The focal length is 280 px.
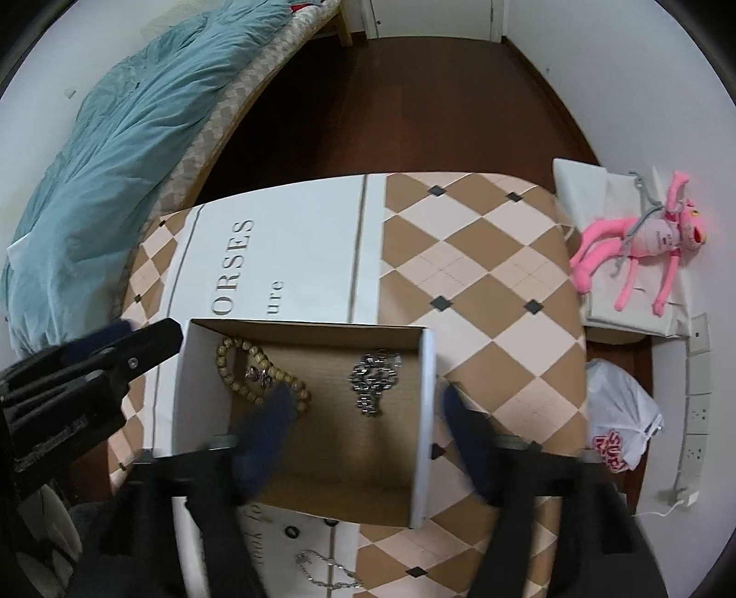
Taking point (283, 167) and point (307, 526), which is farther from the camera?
point (283, 167)

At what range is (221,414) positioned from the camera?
0.219m

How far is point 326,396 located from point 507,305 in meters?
0.170

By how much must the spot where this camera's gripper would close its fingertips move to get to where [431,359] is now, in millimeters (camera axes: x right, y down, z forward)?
(35, -11, 22)

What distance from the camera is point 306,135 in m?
0.979

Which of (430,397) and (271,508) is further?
(271,508)

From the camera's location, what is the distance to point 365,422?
0.213m

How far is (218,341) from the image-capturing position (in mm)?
220

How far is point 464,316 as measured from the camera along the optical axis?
226mm

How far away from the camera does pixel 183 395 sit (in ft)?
0.578

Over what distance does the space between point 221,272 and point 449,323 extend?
0.239m

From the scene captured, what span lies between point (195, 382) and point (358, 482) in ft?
0.503

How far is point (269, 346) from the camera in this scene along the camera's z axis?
0.794 ft

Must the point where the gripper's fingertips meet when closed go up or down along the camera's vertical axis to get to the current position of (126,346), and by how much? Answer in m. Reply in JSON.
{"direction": "up", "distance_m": 0.022}

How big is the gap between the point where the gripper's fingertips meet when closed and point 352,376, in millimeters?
94

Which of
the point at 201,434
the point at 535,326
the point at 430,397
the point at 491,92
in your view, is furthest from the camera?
the point at 491,92

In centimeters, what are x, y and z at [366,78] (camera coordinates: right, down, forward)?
(0.0, -118.3, 107.5)

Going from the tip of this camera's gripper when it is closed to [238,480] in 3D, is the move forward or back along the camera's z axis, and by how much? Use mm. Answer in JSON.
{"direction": "back", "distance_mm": 66}

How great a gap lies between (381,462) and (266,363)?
0.128m

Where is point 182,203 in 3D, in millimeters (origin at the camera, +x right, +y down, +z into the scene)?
(-340, -202, 418)

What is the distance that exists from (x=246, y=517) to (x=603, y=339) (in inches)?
29.00

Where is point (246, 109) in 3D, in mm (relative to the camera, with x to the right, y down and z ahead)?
(-315, -535, 558)

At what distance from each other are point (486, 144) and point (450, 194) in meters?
0.829

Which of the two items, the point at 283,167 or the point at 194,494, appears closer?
the point at 194,494

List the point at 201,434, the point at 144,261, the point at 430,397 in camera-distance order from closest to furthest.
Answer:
the point at 430,397
the point at 201,434
the point at 144,261

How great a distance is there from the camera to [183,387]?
0.580 feet

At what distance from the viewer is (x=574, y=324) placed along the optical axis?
0.204 m
